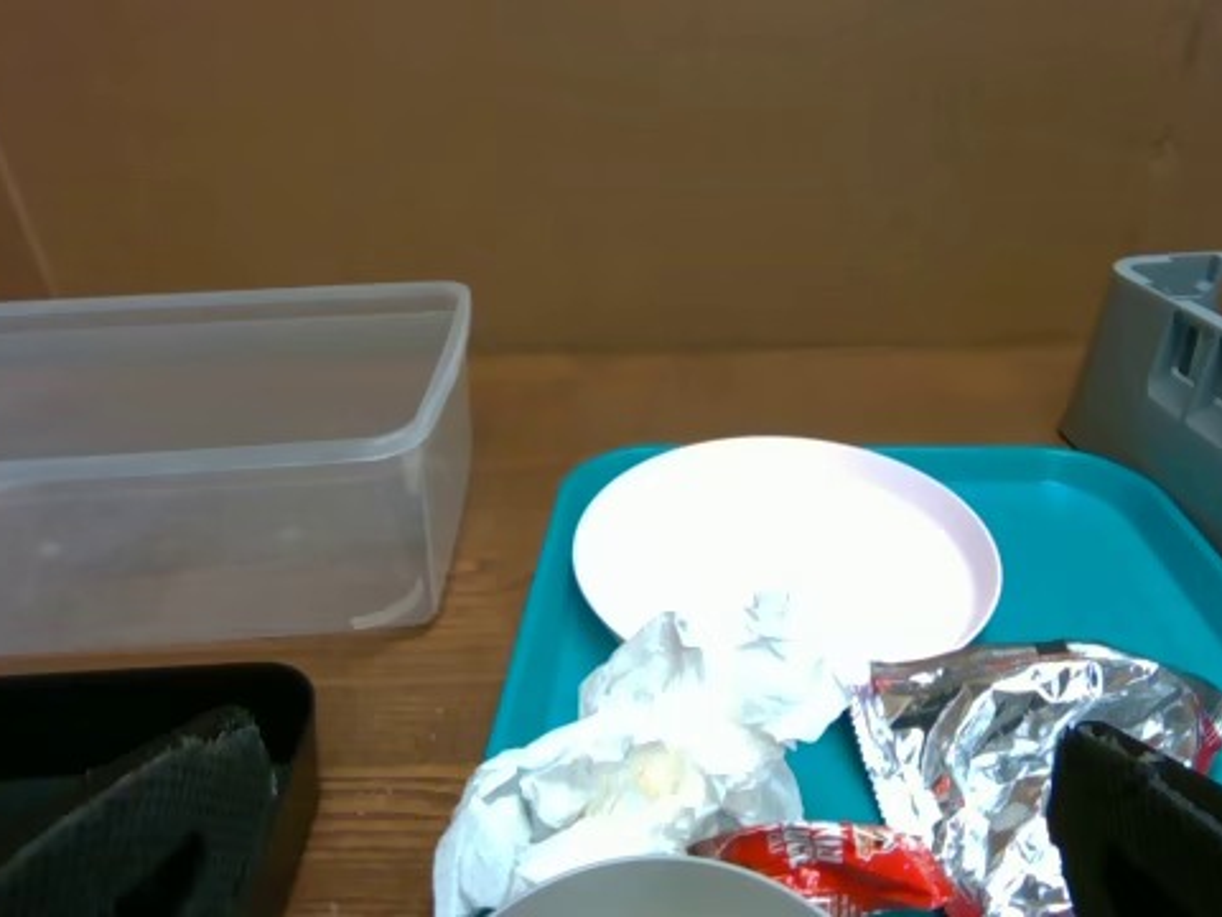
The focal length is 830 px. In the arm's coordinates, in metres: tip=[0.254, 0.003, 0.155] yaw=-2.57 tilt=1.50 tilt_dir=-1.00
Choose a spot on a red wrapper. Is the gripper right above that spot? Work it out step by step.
Red wrapper: at (859, 867)
Spot straight below the gripper: below the picture
Error right in the picture ≈ 0.057 m
Error up in the picture ≈ 0.081 m
Picture right, in the arm's axes = (cos(yaw), sin(yaw)) = (cos(-2.57), sin(-2.57)) = (-0.841, -0.541)
Picture up, in the arm's axes = (-sin(yaw), cos(yaw)) = (0.541, -0.841)
Move = error right · picture right + error up · picture up = 0.057 · (-0.841, -0.541) + 0.081 · (0.541, -0.841) = (-0.004, -0.099) m
Target = tip + move = (0.254, 0.003) + (-0.004, -0.099) = (0.250, -0.096) m
Distance to move = √((-0.004)² + (-0.099)²) = 0.099 m
Lined up (within 0.02 m)? 0.099 ≥ 0.02, so no
